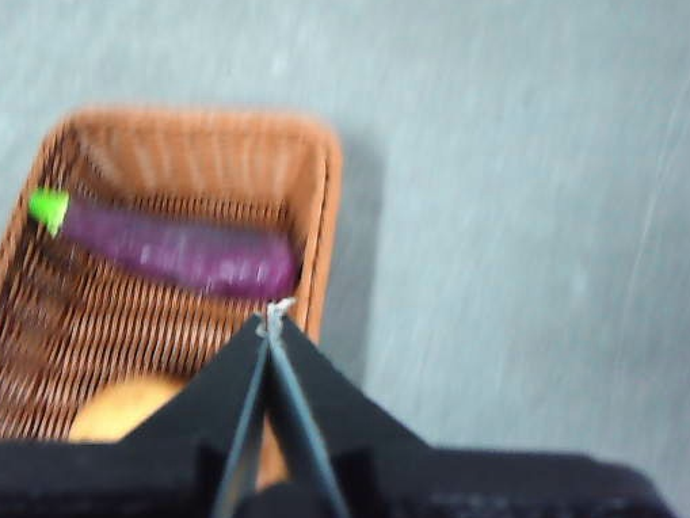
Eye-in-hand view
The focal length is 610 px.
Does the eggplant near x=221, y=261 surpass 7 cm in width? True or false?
False.
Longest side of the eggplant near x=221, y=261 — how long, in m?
0.150 m.
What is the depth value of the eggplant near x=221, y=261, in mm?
324 mm.
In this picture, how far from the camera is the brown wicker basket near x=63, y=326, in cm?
37.2 cm.
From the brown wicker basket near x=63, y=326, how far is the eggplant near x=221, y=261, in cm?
11.9 cm.
